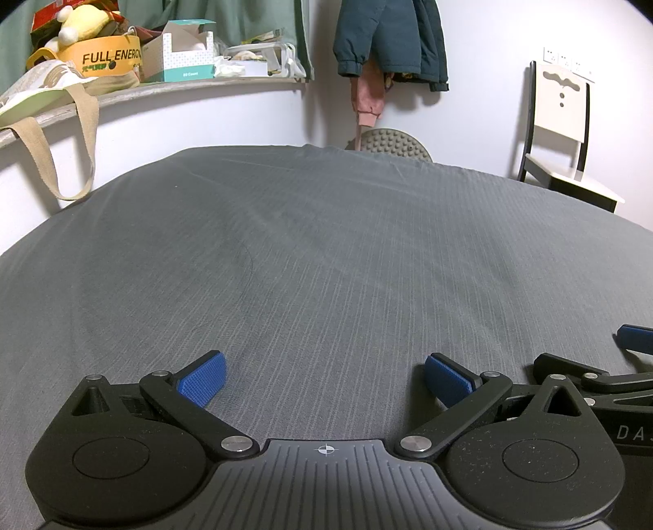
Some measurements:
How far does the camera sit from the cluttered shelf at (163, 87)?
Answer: 0.417m
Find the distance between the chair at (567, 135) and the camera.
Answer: 1.023m
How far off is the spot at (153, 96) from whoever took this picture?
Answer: 0.428m
